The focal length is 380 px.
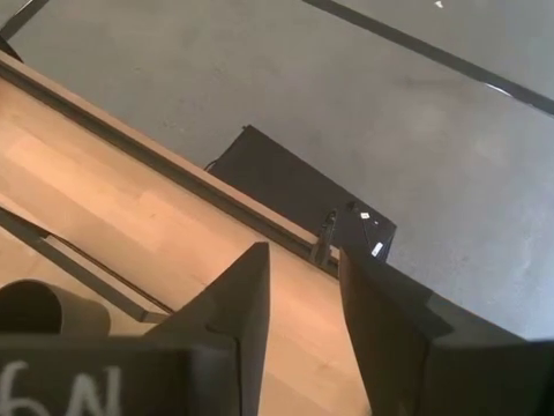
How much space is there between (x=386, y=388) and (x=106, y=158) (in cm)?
55.6

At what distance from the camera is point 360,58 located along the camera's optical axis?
1.727m

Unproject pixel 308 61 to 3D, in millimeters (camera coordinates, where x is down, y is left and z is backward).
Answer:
(-667, -144, -1715)

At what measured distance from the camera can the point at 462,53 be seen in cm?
174.3

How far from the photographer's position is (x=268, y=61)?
171.0 centimetres

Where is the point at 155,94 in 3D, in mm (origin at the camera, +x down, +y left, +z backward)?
(-503, 539, -1637)

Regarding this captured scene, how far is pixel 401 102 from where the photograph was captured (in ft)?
5.409

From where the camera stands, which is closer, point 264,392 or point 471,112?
point 264,392

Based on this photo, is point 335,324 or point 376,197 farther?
point 376,197

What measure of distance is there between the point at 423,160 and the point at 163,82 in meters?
1.171

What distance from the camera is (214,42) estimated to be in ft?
5.711

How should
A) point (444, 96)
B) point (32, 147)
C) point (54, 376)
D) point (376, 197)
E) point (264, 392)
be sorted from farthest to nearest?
point (444, 96) → point (376, 197) → point (32, 147) → point (264, 392) → point (54, 376)

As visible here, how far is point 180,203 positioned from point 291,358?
25.5cm

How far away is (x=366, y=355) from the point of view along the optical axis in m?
0.084

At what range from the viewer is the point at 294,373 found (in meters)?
0.462

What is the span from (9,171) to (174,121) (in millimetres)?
1106

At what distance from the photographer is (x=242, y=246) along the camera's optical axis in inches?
20.08

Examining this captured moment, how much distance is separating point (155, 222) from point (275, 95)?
4.117ft

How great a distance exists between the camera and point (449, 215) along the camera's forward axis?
4.854ft

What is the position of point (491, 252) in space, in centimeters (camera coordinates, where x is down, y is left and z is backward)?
(16.8, -81.0, -143.4)

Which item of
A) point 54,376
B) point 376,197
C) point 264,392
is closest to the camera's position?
point 54,376

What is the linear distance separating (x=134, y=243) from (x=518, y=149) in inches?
64.60

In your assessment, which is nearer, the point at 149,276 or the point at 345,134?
the point at 149,276
